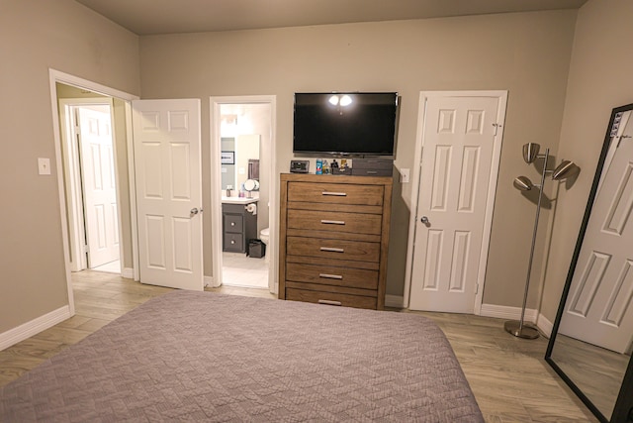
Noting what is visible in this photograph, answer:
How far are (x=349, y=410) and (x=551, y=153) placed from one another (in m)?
3.00

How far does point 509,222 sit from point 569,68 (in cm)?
144

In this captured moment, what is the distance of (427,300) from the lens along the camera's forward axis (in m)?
3.12

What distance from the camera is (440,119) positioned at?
2.87m

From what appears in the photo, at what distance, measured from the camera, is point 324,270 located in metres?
2.79

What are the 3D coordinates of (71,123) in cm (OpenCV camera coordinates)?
(-308, -111, 379)

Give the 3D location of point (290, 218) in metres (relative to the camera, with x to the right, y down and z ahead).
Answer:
(-0.24, 0.06, 2.79)

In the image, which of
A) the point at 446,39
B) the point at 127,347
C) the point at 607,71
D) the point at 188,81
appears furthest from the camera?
the point at 188,81

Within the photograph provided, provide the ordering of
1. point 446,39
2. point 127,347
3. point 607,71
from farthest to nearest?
point 446,39, point 607,71, point 127,347

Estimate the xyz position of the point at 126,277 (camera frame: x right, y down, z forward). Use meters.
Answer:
(-2.38, 0.83, 3.77)

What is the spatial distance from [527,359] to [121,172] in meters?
4.49

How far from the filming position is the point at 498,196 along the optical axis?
9.50ft

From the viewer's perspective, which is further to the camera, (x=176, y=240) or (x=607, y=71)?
(x=176, y=240)

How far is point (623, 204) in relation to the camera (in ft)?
6.25

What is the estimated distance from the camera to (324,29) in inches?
117

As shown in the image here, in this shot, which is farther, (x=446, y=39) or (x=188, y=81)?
(x=188, y=81)

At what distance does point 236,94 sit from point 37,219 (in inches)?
82.2

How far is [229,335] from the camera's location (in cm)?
137

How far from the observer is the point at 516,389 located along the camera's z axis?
2039mm

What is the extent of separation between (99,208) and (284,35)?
3.41 metres

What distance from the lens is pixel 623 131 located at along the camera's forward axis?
6.61 ft

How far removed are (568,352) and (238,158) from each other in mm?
4551

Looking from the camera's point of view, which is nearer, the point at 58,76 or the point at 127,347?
the point at 127,347
